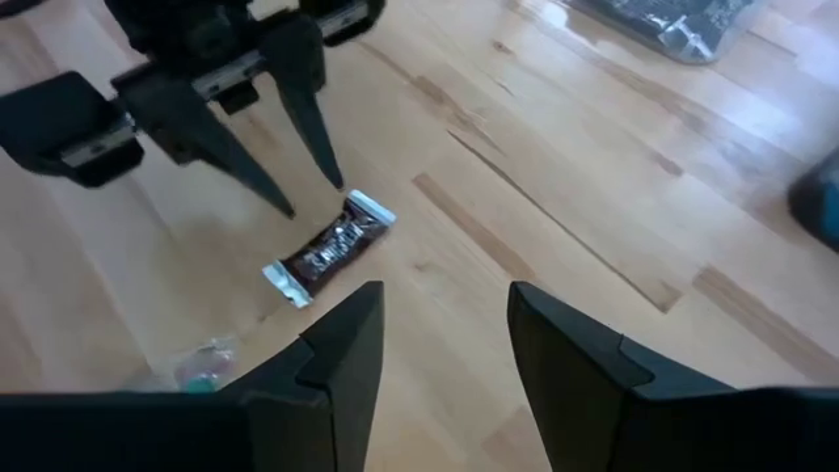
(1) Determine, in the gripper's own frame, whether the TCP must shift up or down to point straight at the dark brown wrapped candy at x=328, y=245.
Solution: Go down.
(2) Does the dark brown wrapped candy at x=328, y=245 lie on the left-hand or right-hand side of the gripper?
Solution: Looks like left.
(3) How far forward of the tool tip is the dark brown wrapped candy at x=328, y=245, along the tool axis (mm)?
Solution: 132 millimeters.
